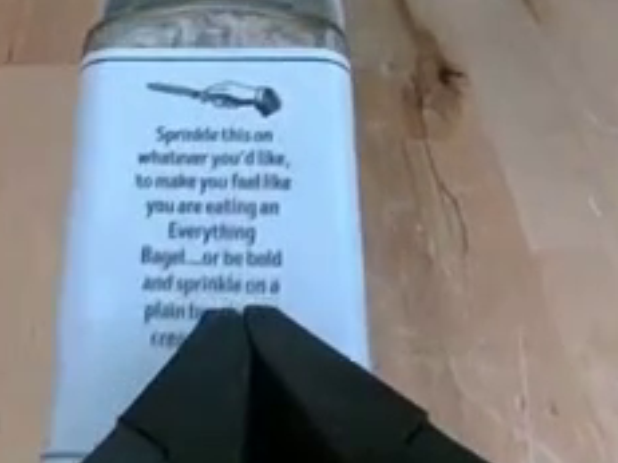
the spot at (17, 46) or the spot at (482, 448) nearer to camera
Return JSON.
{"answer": "spot at (482, 448)"}
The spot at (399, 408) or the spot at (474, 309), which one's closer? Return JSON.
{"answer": "spot at (399, 408)"}
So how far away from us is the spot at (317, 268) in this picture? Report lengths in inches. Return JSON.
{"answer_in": 4.3}
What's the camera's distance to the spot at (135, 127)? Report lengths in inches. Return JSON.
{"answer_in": 4.5}
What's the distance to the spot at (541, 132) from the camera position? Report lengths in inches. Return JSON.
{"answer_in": 7.0}
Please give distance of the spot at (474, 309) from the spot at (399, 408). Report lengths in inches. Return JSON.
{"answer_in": 3.0}
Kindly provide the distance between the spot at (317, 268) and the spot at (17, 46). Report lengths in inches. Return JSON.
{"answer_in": 4.1}
